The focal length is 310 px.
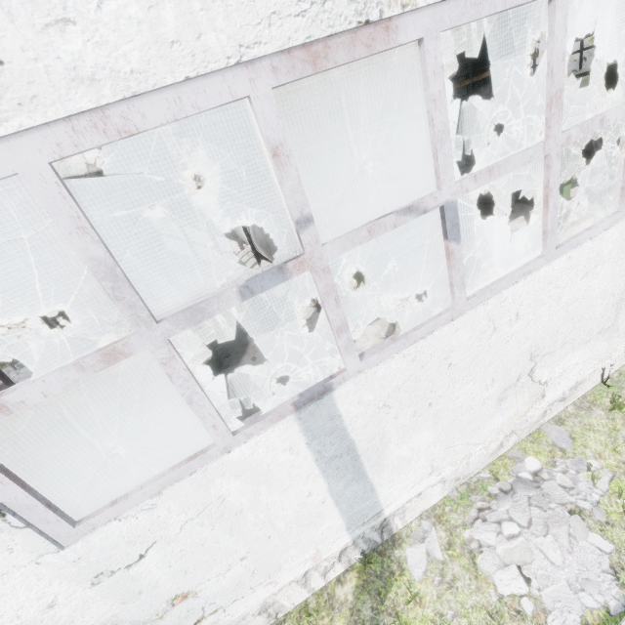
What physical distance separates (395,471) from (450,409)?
38.7 inches

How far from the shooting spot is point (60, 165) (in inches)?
420

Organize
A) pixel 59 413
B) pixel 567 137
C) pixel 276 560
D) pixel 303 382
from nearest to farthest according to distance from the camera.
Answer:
pixel 567 137 → pixel 276 560 → pixel 59 413 → pixel 303 382

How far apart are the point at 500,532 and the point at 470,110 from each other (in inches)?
514

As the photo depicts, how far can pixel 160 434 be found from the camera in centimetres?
559

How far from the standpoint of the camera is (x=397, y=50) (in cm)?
1627

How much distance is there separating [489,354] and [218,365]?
693cm

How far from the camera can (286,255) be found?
916 cm

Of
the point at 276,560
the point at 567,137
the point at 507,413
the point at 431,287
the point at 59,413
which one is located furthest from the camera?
the point at 431,287

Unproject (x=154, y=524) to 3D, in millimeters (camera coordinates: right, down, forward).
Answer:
(-1331, 1792, 2637)

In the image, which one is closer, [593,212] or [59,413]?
[59,413]

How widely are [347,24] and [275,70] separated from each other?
0.53 metres

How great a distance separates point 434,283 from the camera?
9.02m

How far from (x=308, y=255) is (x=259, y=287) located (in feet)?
1.46

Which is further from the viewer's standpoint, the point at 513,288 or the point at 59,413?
the point at 59,413

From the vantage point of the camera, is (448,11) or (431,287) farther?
(431,287)

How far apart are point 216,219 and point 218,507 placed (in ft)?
60.2

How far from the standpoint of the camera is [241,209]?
1362 cm

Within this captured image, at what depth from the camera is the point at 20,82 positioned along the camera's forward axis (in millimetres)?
1480

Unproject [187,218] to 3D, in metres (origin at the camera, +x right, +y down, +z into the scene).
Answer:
(-7.28, -5.51, 18.28)

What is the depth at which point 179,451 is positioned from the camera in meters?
5.86

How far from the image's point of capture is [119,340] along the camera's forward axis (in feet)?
6.89

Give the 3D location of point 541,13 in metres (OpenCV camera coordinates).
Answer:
(1.88, -2.46, 2.57)
